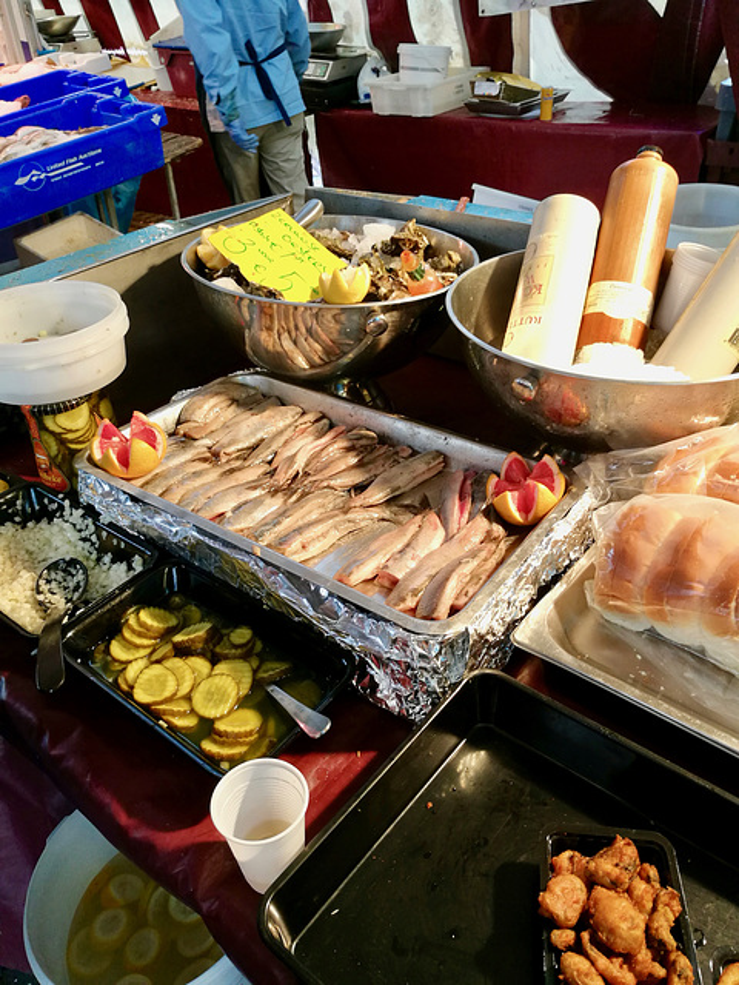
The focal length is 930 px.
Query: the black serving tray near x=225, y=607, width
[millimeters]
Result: 181 mm
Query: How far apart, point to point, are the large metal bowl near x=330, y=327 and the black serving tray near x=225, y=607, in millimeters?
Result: 363 mm
